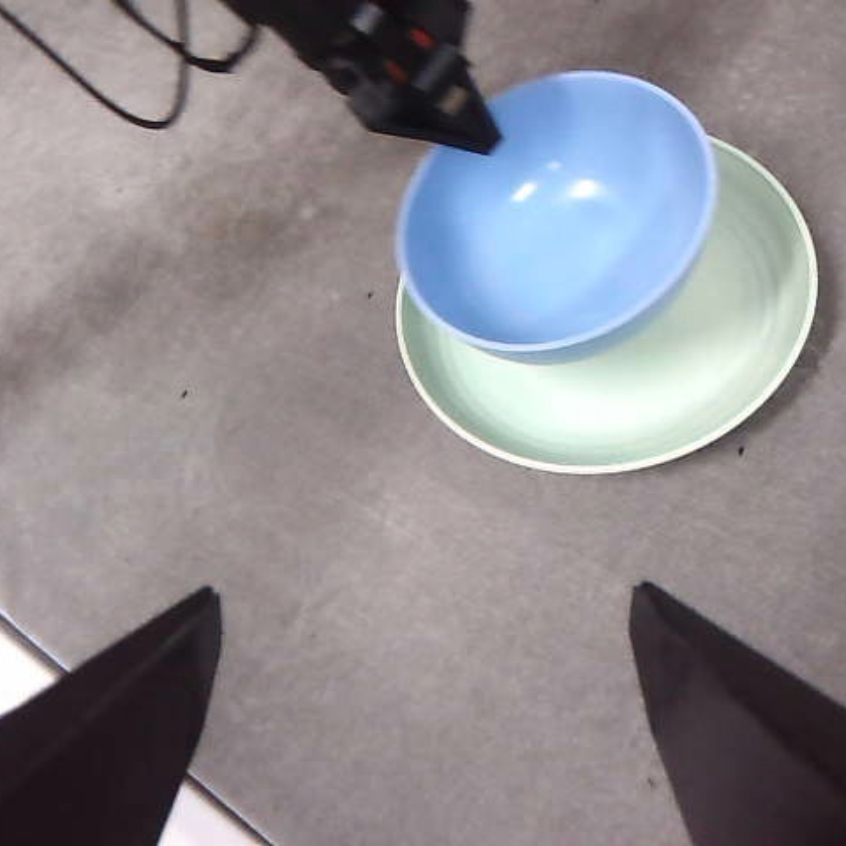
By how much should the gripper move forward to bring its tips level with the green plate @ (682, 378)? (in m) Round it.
Close to 0.26 m.
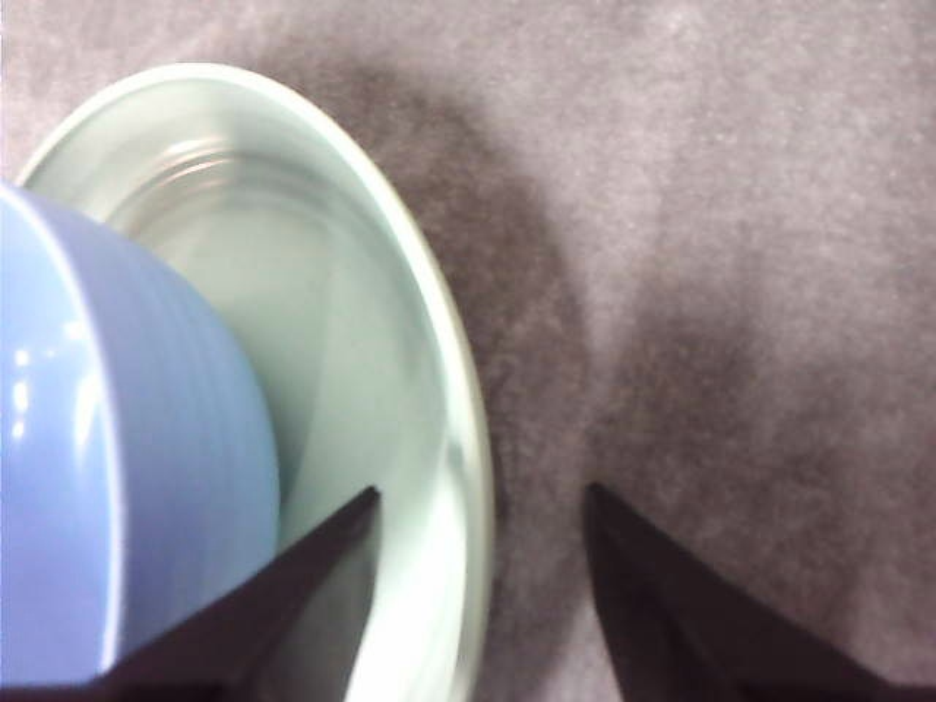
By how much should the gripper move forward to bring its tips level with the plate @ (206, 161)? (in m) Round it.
Close to 0.08 m.
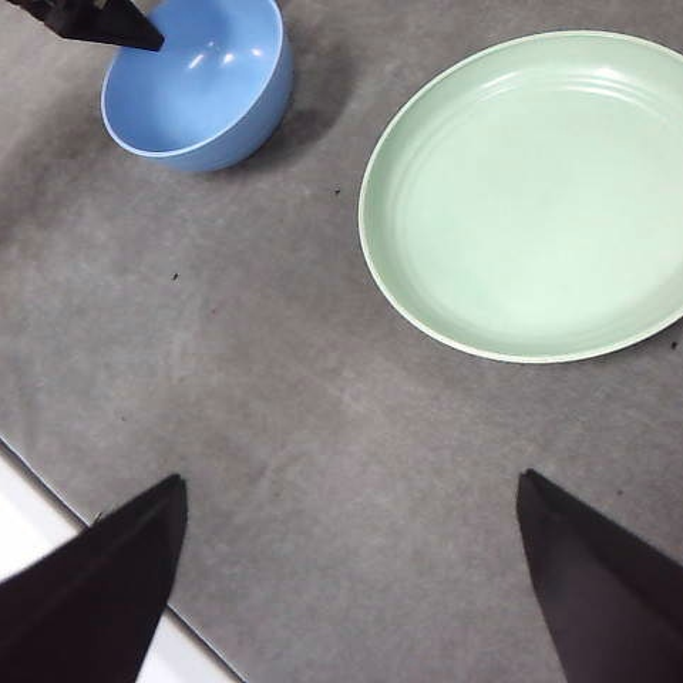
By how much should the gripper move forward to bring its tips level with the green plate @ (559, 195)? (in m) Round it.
Close to 0.26 m.
